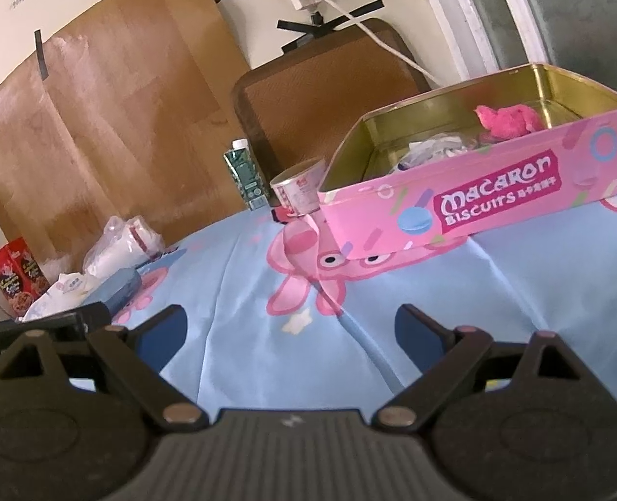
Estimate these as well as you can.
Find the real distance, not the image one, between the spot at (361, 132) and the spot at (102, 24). about 22.2 in
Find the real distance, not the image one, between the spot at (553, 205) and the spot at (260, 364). about 10.1 in
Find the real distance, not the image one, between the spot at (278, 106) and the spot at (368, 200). about 17.0 in
